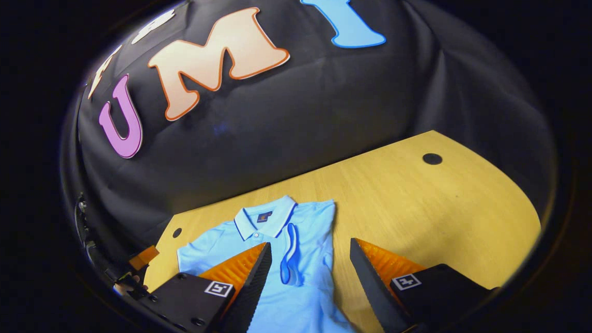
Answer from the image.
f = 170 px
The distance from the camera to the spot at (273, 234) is 31.2 centimeters.
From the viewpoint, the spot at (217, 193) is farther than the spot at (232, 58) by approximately 20.3 centimeters.
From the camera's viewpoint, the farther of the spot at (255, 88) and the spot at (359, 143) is the spot at (359, 143).
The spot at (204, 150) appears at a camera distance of 40.9 centimeters.
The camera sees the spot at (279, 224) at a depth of 33.6 centimeters.
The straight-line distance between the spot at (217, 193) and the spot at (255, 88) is 38.6 centimeters.
